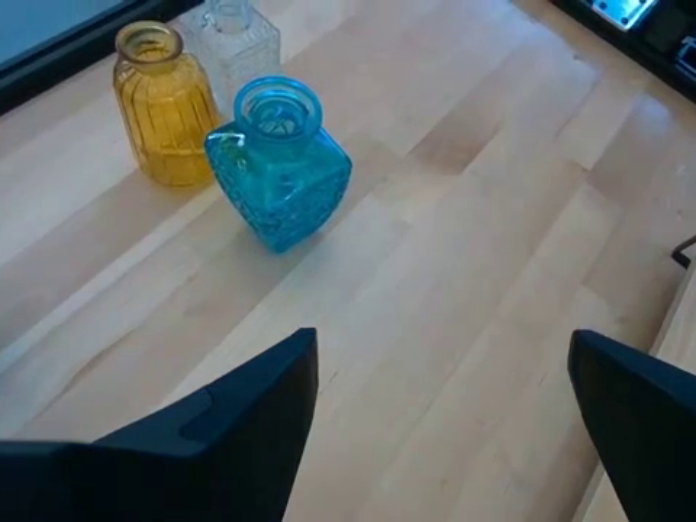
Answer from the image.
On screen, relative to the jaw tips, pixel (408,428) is lower.
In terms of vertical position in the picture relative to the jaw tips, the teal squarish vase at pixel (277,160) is further up.
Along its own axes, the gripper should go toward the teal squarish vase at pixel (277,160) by 8.1 cm to the left and 2.1 cm up.
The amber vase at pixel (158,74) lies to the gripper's left.
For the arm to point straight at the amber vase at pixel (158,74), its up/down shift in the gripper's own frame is 6.8 cm up.
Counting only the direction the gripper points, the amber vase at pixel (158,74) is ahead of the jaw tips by 20.4 cm.
